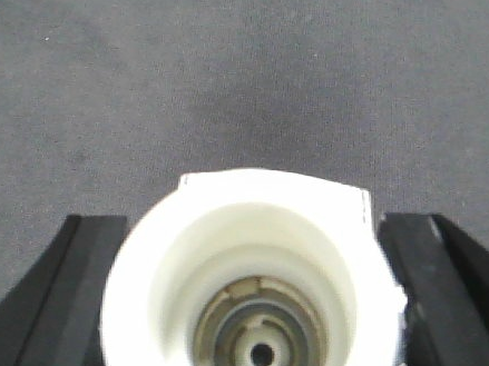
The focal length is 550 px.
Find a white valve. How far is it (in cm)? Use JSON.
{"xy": [252, 282], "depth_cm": 11.4}
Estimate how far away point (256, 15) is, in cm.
57.0
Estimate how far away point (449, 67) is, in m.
0.547
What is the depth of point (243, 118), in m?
0.511
